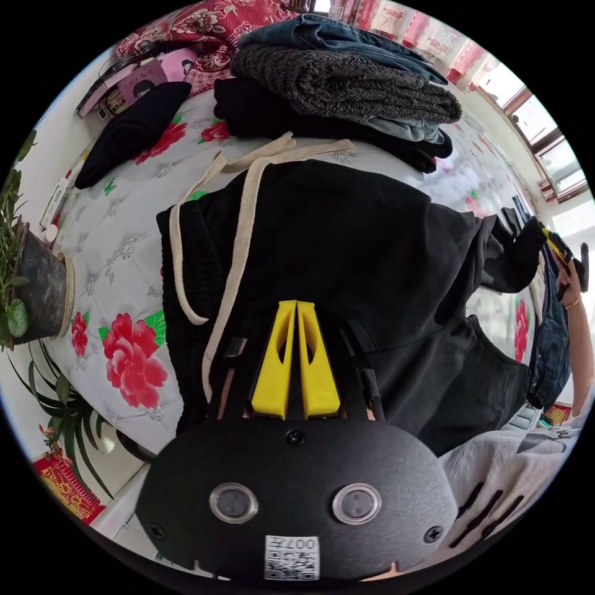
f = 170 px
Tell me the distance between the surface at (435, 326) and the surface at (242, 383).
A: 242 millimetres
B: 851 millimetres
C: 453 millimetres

A: 242 millimetres

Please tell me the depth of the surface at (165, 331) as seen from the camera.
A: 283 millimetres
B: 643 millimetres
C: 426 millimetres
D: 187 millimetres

D: 187 millimetres

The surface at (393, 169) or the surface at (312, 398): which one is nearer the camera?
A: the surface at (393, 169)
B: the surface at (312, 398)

B: the surface at (312, 398)

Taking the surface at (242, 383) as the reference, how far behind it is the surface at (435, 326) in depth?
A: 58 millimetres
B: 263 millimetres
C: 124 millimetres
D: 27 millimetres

C: 124 millimetres

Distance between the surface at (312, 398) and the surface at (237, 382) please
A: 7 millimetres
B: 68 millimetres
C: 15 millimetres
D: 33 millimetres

D: 33 millimetres

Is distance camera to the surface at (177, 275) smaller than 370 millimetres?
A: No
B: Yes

B: Yes

